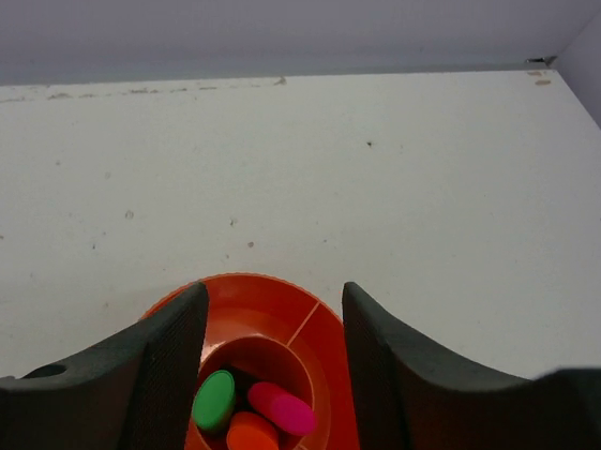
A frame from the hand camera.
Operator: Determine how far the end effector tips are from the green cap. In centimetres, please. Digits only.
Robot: 6.6
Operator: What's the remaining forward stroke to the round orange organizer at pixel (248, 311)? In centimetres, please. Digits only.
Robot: 6.8
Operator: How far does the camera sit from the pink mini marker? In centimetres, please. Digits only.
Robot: 19.1
